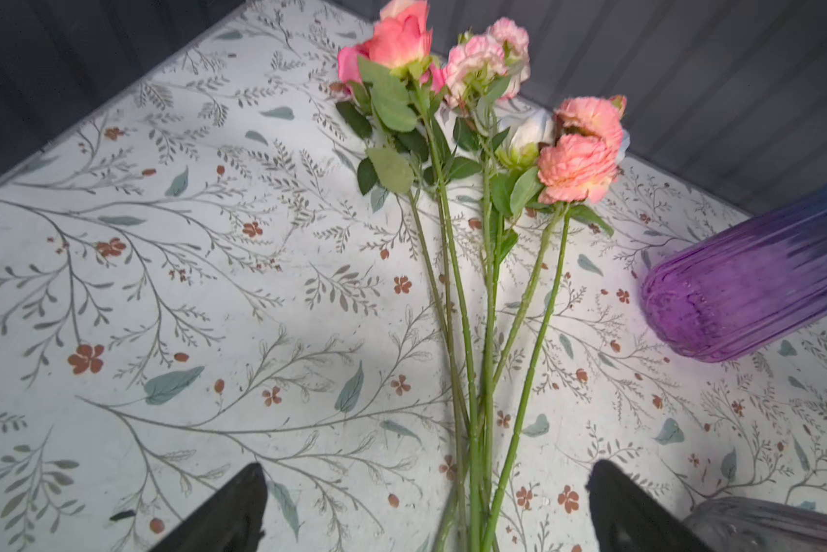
1. Which side edge of the image is the coral rose at pixel (578,167) not nearer to than the purple-blue vase, left or right?
right
2. Starting at the coral rose at pixel (578,167) in the picture, which direction, left or right, leads horizontally to the purple-blue vase?
right
3. Scanning the photo from top to bottom, which of the purple-blue vase or the coral rose at pixel (578,167) would you reach first?
the coral rose
